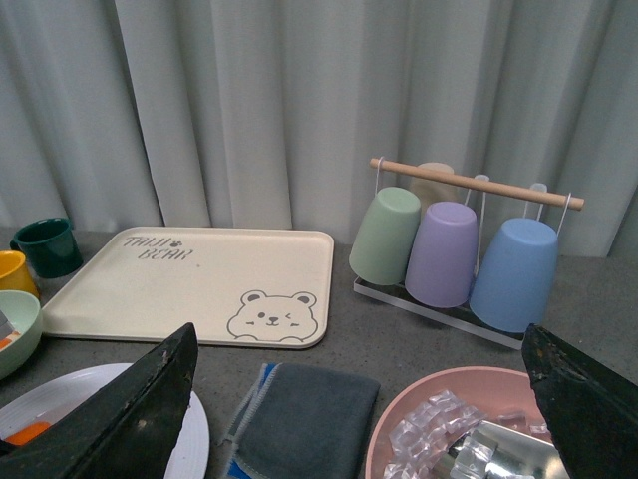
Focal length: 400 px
From which side should air be blown at the cup rack @ column 460, row 316 to move it toward the photo's middle, left or right?
Right.
If you counted objects on each side of the photo's vertical midline, which side's count, right or left, would leave out the plate @ column 58, row 396?
Right.
Ignoring the half of the frame that the part of the plate @ column 58, row 396 is missing from, which half remains to look at, right or left?
Left.
